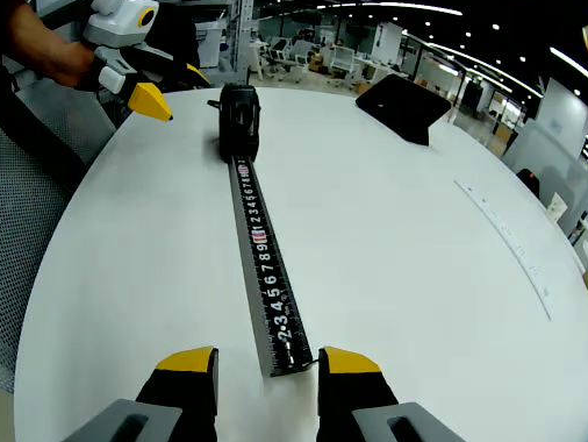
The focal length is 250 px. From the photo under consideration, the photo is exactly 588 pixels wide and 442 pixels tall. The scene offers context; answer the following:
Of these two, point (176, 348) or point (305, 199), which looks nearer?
point (176, 348)

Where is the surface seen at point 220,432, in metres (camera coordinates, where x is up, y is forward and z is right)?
(-0.116, 0.093, -0.037)

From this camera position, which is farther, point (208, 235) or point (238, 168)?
point (238, 168)

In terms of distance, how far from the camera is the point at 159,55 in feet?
0.75

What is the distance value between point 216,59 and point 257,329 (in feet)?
4.08

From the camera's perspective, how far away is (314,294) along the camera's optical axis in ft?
0.57

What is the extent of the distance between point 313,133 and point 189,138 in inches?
7.65

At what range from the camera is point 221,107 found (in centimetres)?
25.9

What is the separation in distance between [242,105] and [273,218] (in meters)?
0.13

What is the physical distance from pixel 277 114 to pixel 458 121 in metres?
5.11

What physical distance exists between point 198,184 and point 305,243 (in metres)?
0.13

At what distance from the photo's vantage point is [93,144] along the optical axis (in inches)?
10.77

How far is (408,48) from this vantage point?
3.99m

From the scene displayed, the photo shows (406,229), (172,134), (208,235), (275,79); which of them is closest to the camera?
(208,235)

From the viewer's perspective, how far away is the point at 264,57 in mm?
3643

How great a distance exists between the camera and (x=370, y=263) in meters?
0.20

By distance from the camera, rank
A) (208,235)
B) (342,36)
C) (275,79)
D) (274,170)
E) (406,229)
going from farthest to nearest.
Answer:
(342,36) > (275,79) > (274,170) > (406,229) > (208,235)

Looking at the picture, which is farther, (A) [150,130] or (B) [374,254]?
(A) [150,130]

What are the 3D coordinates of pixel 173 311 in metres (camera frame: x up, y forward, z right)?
(-0.060, 0.141, -0.079)

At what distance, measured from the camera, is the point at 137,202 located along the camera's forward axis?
20.6 centimetres

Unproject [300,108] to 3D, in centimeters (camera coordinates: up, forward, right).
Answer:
(23.3, 47.6, 1.7)

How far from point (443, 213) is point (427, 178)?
87 millimetres

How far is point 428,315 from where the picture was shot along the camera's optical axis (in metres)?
0.17
